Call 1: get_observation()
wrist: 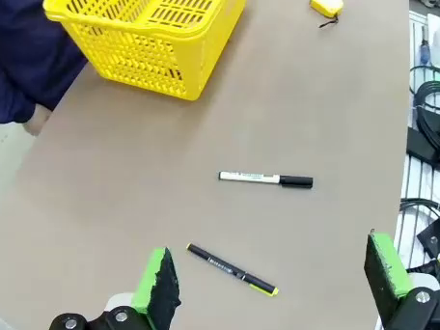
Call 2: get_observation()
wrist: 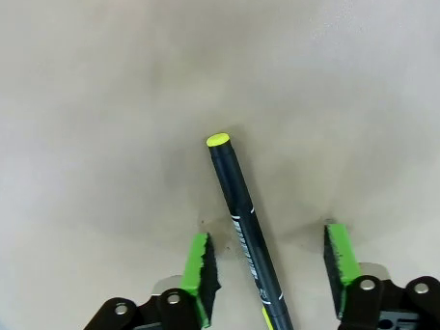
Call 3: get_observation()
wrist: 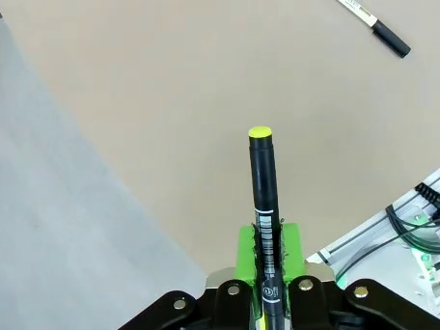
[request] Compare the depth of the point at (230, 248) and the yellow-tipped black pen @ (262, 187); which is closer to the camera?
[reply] the yellow-tipped black pen @ (262, 187)
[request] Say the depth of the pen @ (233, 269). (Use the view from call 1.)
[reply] 44.7 centimetres
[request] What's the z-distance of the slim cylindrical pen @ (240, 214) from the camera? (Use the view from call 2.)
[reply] 14.5 centimetres
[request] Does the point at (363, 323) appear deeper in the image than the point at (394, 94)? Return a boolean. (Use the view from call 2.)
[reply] false
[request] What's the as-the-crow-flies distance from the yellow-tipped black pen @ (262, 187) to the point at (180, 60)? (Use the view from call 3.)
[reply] 29.7 centimetres
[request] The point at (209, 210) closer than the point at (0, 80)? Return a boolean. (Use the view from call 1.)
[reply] true
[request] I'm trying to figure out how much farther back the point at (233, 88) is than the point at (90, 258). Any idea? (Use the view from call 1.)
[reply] 12.0 centimetres
